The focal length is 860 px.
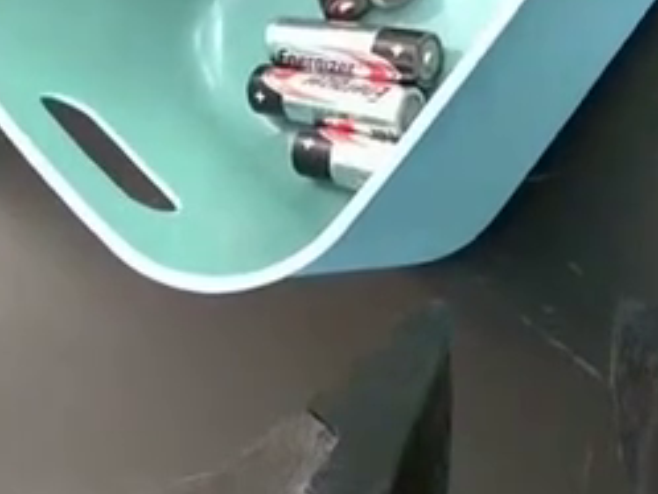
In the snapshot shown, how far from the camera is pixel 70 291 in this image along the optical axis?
0.286 m

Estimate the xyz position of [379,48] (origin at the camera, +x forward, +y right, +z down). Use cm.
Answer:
(21.5, 1.3, -5.0)

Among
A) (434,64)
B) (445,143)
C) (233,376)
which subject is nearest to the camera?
(445,143)

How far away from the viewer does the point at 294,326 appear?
0.237 m

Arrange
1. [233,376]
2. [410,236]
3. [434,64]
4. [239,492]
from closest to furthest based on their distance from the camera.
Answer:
[239,492]
[410,236]
[434,64]
[233,376]

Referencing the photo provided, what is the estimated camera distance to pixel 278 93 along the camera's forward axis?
0.232 metres

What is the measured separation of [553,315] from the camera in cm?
19.8

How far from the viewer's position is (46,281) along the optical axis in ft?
0.962

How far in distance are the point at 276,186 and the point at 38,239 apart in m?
0.108

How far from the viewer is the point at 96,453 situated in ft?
0.885

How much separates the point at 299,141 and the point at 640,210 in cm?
8.8

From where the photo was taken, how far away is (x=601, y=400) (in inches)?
7.46

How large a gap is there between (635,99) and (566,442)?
0.081 metres

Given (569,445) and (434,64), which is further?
(434,64)

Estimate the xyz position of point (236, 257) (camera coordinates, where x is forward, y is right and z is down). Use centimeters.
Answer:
(16.9, -1.7, 0.2)

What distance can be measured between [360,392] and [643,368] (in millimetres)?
29

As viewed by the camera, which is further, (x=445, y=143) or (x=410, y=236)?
(x=410, y=236)

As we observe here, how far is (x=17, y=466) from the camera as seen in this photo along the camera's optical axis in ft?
0.943

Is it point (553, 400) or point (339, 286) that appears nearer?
point (553, 400)

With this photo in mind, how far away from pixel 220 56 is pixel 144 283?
0.072 m

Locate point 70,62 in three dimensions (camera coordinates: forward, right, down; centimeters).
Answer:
(22.1, -6.3, -4.6)

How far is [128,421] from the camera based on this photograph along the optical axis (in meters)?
0.265

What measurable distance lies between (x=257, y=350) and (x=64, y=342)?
0.247ft
